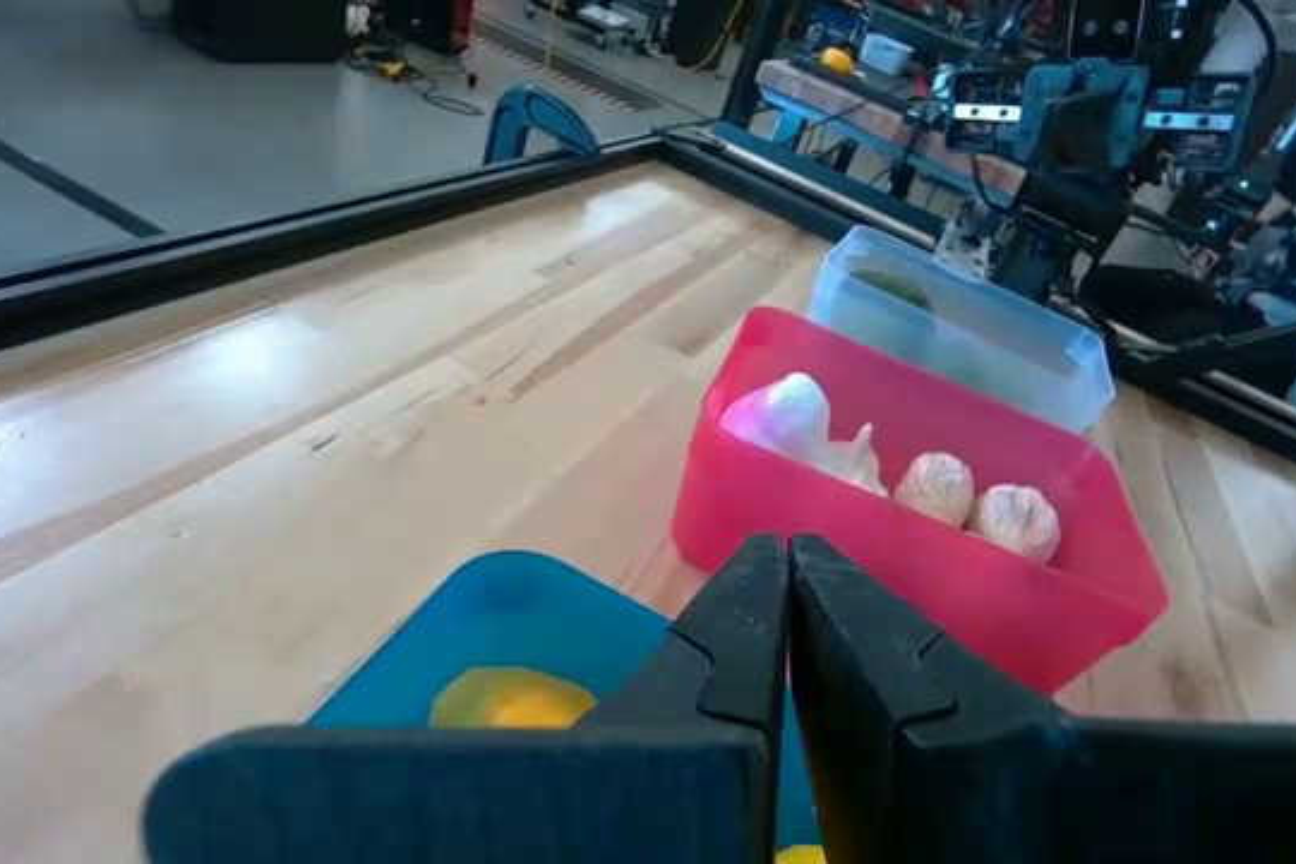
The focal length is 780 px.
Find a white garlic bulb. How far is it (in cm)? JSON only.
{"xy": [1011, 514], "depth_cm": 35.2}
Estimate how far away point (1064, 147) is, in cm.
50.9
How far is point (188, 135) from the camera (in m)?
2.422
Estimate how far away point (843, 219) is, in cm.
72.2
